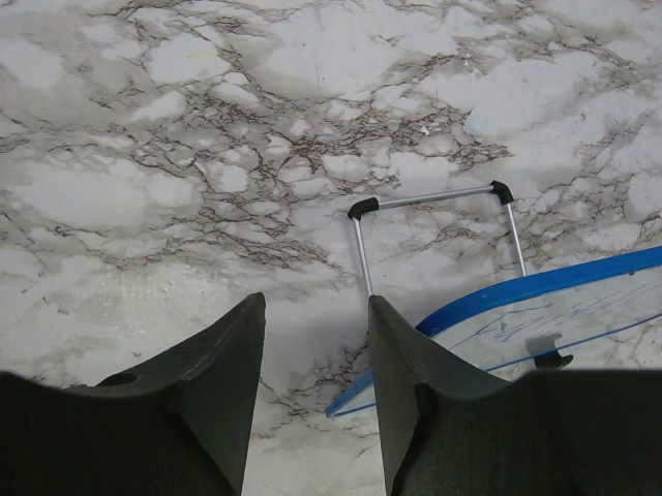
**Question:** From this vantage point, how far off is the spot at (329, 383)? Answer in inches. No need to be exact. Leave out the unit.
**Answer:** 12

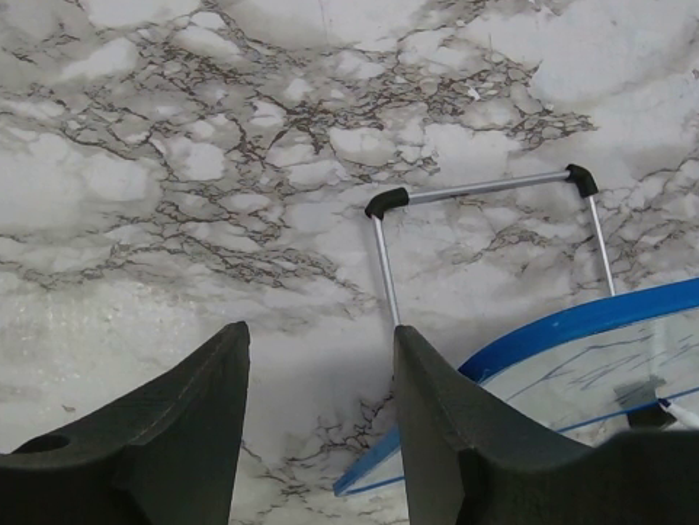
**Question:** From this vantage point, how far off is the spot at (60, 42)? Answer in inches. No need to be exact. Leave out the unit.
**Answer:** 11

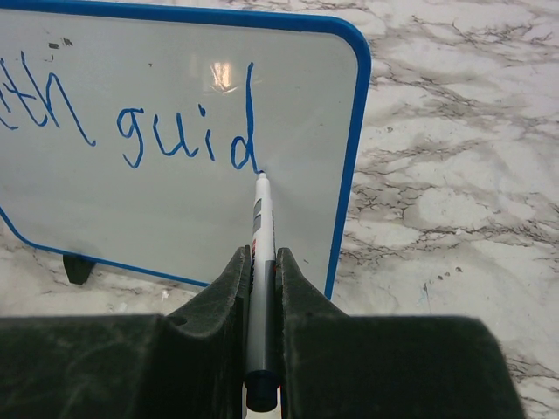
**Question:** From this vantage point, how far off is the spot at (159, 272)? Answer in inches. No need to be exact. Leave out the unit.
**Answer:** 12

